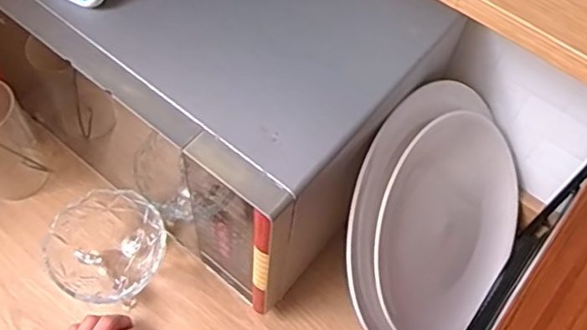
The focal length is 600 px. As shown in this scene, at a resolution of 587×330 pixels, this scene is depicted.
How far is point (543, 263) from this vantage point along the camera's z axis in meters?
0.48

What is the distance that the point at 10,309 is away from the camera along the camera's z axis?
2.297 ft

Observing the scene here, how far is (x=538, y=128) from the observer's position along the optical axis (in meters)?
0.69

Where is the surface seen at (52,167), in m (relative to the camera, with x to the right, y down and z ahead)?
(-0.328, 0.003, 0.808)

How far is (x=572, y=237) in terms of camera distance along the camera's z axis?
494 millimetres

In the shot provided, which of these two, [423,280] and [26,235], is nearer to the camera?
[423,280]

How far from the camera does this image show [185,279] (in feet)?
2.40

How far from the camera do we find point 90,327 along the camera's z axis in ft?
2.13

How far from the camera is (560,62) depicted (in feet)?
1.16

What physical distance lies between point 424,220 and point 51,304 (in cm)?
44.3

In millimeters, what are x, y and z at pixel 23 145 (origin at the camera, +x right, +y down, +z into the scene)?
(-355, -26, 780)

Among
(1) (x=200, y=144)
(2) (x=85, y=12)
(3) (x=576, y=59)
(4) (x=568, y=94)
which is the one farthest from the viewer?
(4) (x=568, y=94)

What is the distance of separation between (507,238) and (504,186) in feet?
0.22

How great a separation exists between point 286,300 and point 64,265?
0.26m

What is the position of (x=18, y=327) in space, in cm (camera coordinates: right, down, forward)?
(-31.8, 18.8, 69.1)

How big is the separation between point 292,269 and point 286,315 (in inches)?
2.79

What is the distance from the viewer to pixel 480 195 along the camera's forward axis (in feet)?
2.34

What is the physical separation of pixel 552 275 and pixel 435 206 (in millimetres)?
193

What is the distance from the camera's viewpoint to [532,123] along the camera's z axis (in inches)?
27.09

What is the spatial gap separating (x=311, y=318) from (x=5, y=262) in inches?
14.73

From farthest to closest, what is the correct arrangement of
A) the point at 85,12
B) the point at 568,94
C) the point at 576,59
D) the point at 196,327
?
the point at 196,327
the point at 568,94
the point at 85,12
the point at 576,59

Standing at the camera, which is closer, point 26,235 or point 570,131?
point 570,131
